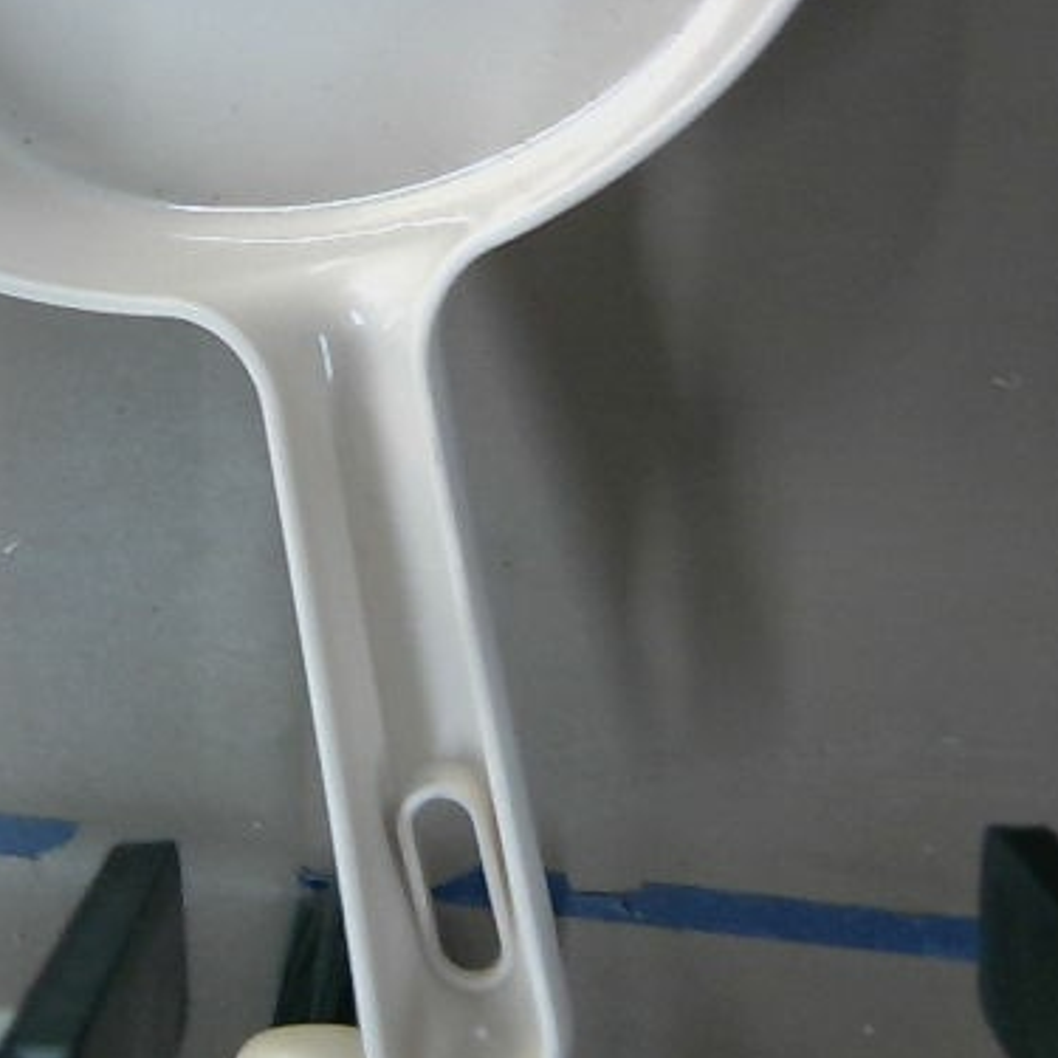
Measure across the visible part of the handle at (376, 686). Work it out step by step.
Actual size ≈ 3.0 cm
Endpoints: (311, 699), (494, 665)
Size in the image = √((494 − 311)² + (699 − 665)²) = 186 px
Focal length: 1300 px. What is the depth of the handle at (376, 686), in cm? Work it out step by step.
Depth = focal length × actual size / size in the image = 1300 × 3.0 / 186 = 21.0 cm
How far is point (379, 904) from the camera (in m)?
0.211
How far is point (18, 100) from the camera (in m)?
0.249
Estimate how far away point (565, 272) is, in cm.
25.9
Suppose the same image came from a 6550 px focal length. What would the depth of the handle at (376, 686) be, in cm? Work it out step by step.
Depth = focal length × actual size / size in the image = 6550 × 3.0 / 186 = 105.6 cm
